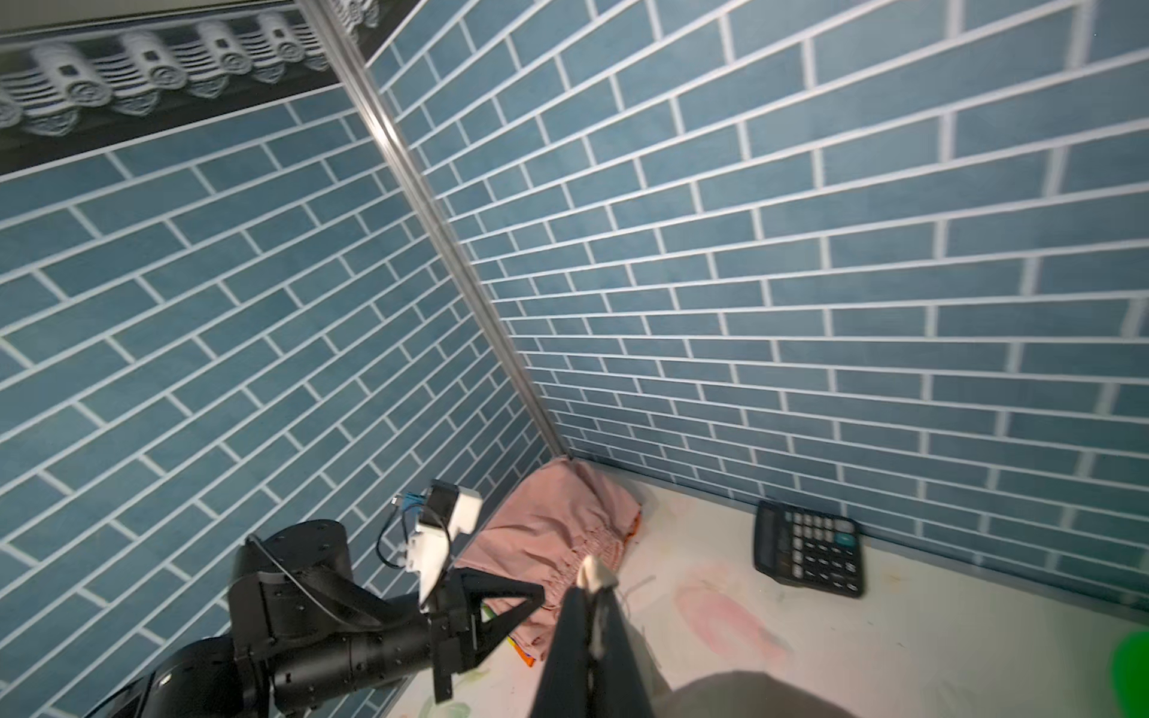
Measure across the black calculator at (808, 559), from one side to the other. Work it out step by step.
Physical size ≈ 11.4 cm
Edge pixels: (803, 586), (817, 512)
Apparent size = sqrt((817 - 803)^2 + (586 - 512)^2) = 75 px
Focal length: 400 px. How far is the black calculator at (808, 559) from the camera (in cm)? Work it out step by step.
Distance from the camera = focal length * physical size / apparent size = 400 * 11.4 / 75 = 60.8 cm
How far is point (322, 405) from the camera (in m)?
0.65
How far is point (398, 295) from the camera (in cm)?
72.8
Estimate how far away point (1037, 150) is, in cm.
30.4
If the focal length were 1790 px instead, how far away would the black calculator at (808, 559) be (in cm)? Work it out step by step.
Distance from the camera = focal length * physical size / apparent size = 1790 * 11.4 / 75 = 272.1 cm
